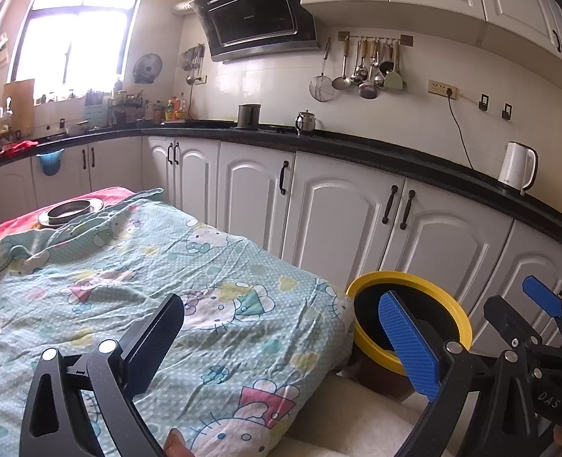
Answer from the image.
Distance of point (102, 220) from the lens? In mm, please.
399 millimeters
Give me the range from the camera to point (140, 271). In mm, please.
311 millimeters
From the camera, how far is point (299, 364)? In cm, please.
21.9 centimeters
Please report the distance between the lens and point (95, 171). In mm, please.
1172 millimeters
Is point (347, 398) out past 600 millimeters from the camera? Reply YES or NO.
NO
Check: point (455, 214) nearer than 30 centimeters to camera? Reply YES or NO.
NO
